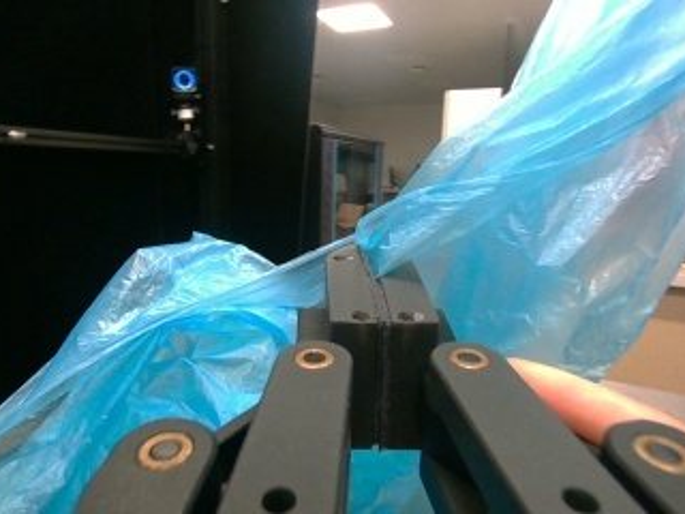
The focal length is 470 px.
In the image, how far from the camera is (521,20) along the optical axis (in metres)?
4.23

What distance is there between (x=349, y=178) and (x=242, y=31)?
0.64 metres

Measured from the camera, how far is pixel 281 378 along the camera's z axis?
6.9cm

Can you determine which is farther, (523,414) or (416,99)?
(416,99)

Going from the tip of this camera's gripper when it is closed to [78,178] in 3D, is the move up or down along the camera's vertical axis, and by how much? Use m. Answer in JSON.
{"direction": "up", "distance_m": 0.216}

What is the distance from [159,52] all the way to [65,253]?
672 mm

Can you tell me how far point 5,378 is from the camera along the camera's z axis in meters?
1.09

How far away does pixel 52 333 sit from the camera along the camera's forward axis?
1.19 metres

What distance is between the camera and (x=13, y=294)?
1095mm

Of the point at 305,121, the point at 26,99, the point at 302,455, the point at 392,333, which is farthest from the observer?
the point at 305,121

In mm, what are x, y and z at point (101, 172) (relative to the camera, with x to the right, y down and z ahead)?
(-668, -234, 1259)

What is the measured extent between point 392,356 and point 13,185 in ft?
4.15

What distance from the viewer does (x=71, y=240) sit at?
47.75 inches

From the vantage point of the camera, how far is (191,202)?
1.58 m

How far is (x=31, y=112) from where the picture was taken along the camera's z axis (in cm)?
107.5

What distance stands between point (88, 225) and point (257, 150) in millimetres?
570

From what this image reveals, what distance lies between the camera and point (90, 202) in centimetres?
124.7

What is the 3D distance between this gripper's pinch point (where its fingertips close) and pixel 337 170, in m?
1.62

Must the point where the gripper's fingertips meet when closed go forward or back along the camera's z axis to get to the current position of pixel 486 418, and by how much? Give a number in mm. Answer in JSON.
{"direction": "back", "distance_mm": 51}

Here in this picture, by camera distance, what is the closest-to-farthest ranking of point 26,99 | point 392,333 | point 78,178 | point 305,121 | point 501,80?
point 392,333 < point 26,99 < point 78,178 < point 305,121 < point 501,80

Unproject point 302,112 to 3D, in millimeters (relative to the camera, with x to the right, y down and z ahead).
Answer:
(-124, -452, 1451)

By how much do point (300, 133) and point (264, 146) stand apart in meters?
0.14

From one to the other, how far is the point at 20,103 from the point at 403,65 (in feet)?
14.26

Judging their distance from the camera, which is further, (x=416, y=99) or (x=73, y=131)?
(x=416, y=99)

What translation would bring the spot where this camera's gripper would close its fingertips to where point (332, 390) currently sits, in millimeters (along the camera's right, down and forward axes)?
(-6, 11, -46)

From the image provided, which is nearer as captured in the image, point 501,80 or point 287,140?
point 287,140

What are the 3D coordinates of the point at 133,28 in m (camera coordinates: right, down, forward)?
(-0.604, -0.660, 1.315)
